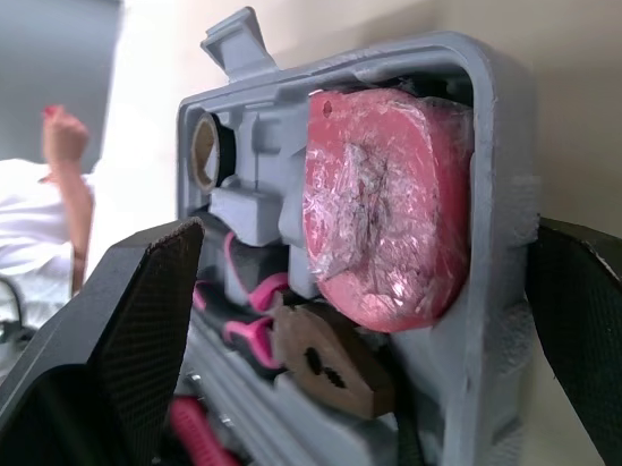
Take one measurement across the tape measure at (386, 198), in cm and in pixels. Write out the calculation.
Physical size ≈ 5.2 cm
Opposite edges: (382, 331), (390, 88)
Size in the image = √((390 − 382)² + (331 − 88)²) = 243 px
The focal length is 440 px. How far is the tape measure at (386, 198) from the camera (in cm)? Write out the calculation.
Distance = focal length × physical size ÷ size in the image = 440 × 5.2 ÷ 243 = 9.4 cm
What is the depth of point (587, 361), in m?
0.07
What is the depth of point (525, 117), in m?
0.08
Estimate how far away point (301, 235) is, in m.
0.14
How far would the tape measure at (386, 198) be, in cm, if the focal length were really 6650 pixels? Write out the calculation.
Distance = focal length × physical size ÷ size in the image = 6650 × 5.2 ÷ 243 = 142.3 cm
